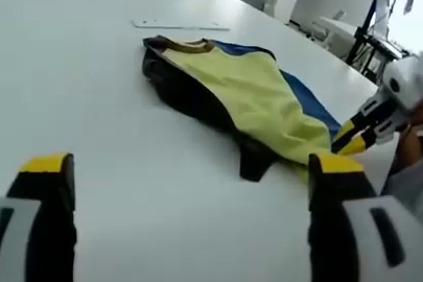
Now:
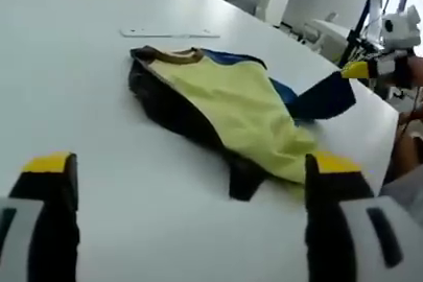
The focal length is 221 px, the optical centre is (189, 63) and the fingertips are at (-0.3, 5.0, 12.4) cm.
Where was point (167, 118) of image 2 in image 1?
[180, 102]
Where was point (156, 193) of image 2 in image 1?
[169, 173]
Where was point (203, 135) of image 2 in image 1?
[215, 118]
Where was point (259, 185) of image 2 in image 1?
[268, 167]
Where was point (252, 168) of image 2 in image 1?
[262, 150]
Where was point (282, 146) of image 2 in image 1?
[291, 129]
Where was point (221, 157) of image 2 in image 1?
[232, 138]
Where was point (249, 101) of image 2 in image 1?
[259, 88]
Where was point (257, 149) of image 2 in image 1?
[267, 131]
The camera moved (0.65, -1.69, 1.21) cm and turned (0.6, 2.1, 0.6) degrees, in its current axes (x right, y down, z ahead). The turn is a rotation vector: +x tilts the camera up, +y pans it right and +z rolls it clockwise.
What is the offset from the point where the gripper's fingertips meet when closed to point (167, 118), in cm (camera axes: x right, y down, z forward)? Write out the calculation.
Match in image 1: (180, 102)
Lens distortion: too large to triangulate
Depth by eye ≈ 28.8 cm
Right of the camera ≈ -3.0 cm
Down from the camera ≈ 7.4 cm
Offset = (right, down, depth) − fingertips = (-3.0, 7.4, 28.8) − (-0.3, 5.0, 12.4) = (-2.7, 2.4, 16.4) cm
Between the fingers? no
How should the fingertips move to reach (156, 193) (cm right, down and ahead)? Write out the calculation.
Match in image 1: (169, 173)
Lens distortion: too large to triangulate
Depth by eye ≈ 19.5 cm
Right of the camera ≈ -3.5 cm
Down from the camera ≈ 13.3 cm
Offset = (right, down, depth) − fingertips = (-3.5, 13.3, 19.5) − (-0.3, 5.0, 12.4) = (-3.2, 8.3, 7.1) cm
Between the fingers? no
